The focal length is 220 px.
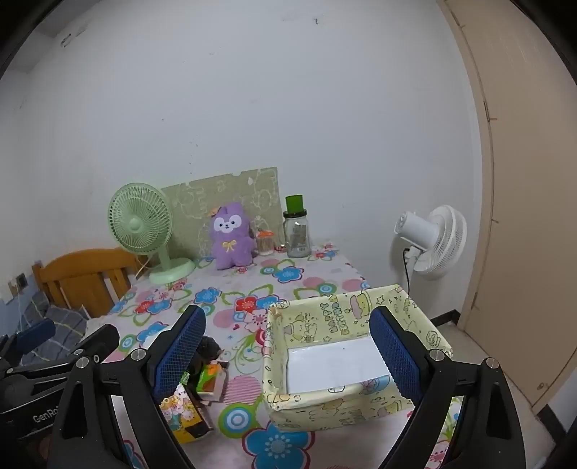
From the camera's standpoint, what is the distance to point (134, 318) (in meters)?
0.444

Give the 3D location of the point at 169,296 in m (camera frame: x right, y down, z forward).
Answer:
(-0.322, 0.135, 0.542)

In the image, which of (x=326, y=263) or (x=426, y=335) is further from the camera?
(x=326, y=263)

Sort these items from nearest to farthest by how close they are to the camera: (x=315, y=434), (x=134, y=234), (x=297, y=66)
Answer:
(x=315, y=434) < (x=134, y=234) < (x=297, y=66)

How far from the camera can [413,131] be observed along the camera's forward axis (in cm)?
71.1

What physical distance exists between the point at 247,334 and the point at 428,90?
1.129m

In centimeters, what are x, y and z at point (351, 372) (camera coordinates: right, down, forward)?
(9.1, 17.4, 26.5)

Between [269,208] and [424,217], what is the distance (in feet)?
2.200

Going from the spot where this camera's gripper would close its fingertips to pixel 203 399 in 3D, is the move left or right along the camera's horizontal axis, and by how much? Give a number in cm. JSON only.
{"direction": "left", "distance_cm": 11.3}

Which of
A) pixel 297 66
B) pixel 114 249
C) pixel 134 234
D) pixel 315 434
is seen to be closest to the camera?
pixel 315 434

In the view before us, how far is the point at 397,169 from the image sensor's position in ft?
2.502

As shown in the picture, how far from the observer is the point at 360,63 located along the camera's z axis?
0.596m

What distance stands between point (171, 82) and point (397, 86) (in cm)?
87.1

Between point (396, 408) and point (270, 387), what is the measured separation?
155 mm

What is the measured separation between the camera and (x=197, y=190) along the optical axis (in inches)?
28.32

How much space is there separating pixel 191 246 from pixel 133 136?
0.494 meters

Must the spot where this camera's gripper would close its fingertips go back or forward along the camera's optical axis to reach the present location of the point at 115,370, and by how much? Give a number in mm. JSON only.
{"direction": "back", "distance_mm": 75}

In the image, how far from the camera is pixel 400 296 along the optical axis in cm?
28.4

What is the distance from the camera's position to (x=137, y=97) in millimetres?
552

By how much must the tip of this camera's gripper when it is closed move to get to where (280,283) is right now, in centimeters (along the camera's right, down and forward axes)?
(-1.6, 5.3, 42.1)

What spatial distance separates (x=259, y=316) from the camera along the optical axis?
434 millimetres

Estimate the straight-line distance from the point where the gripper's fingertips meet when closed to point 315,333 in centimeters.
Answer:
20.8

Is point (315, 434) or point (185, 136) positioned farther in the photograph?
point (185, 136)

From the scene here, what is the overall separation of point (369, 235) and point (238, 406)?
767 mm

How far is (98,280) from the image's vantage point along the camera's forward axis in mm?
735

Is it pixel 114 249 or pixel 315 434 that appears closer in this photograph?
pixel 315 434

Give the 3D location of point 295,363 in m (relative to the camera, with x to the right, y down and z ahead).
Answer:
(0.012, 0.170, 0.294)
